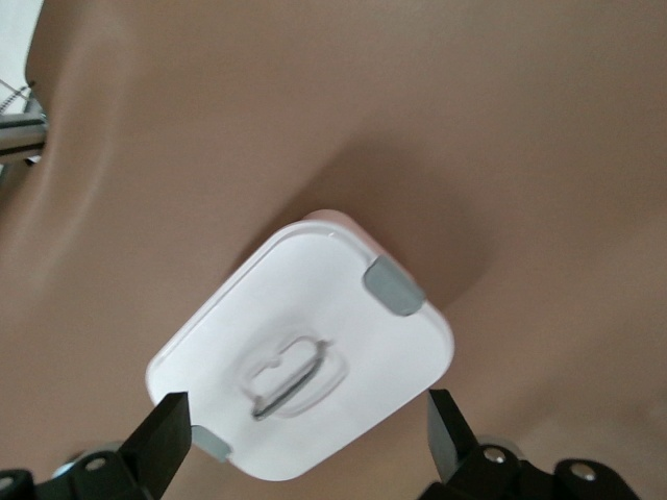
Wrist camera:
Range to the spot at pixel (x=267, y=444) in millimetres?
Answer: Roughly 493 mm
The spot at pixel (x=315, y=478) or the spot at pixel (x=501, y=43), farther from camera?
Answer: The spot at pixel (x=315, y=478)
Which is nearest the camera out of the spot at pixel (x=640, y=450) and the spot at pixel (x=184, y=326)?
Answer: The spot at pixel (x=184, y=326)
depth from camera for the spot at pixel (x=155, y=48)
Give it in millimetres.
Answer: Roughly 473 mm
